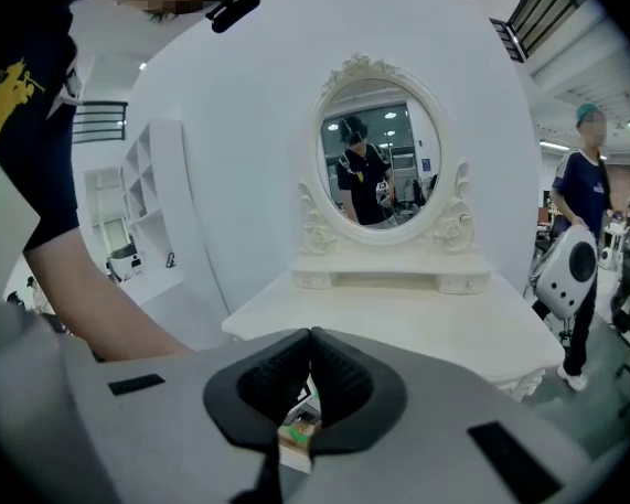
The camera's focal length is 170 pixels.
Operator: Give me the range from the camera to the point at (x=292, y=116). I need it in centimeters. Digits only.
Robot: 59.3
Operator: The point at (x=377, y=225) or the point at (x=235, y=213), which one's closer?
Robot: point at (x=377, y=225)
Operator: the depth at the point at (x=417, y=283)? I need it in centimeters. Digits only.
Robot: 56.1
Operator: What is the depth value of the point at (x=175, y=289)? I need it in centimeters. Digits only.
Robot: 102.1
Operator: Verify: the point at (x=351, y=309) has smaller depth from the camera than the point at (x=330, y=181).
Robot: Yep.
